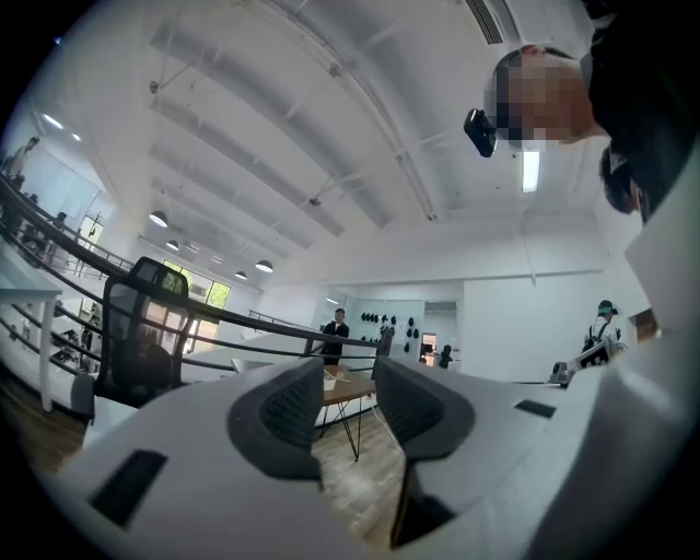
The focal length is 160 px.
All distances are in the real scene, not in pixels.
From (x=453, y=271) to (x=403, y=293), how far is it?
2.276 metres

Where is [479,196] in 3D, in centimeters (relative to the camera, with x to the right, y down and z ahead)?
(216.9, -135.3, 218.4)

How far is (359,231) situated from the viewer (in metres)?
4.230

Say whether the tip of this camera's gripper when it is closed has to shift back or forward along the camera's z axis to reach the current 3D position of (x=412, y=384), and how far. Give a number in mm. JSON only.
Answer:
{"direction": "back", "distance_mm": 34}

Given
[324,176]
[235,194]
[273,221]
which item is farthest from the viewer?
[273,221]

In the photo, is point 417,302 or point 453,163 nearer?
point 453,163

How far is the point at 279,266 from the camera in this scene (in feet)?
21.024

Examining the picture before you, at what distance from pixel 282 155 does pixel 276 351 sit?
322.0 centimetres

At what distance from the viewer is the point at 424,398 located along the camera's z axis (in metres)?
0.067

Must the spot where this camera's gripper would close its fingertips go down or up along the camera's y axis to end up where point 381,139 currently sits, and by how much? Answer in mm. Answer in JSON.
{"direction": "up", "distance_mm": 1846}

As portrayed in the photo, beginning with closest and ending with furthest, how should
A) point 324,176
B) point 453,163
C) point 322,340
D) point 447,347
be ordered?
point 322,340 → point 453,163 → point 324,176 → point 447,347

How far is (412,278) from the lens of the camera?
2.782 meters

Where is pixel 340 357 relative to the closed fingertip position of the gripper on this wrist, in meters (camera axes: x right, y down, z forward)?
(-0.125, 0.917, 1.749)

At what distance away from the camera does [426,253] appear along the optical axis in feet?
9.221

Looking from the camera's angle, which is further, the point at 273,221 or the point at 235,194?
the point at 273,221

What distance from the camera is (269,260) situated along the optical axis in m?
6.331

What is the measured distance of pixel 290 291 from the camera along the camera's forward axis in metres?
5.490

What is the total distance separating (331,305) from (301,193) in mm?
3524

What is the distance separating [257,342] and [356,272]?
241.9 cm

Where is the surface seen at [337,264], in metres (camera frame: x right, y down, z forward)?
(-0.337, -0.324, 4.216)

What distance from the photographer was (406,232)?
3272 millimetres

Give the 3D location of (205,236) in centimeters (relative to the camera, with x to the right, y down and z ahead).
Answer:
(-526.9, -144.7, 473.6)

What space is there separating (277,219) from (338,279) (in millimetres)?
2598

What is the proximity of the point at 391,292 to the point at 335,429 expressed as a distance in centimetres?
378.1

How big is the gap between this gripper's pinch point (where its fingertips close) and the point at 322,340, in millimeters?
1675

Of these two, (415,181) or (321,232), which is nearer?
(415,181)

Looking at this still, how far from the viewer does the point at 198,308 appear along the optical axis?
32.72 inches
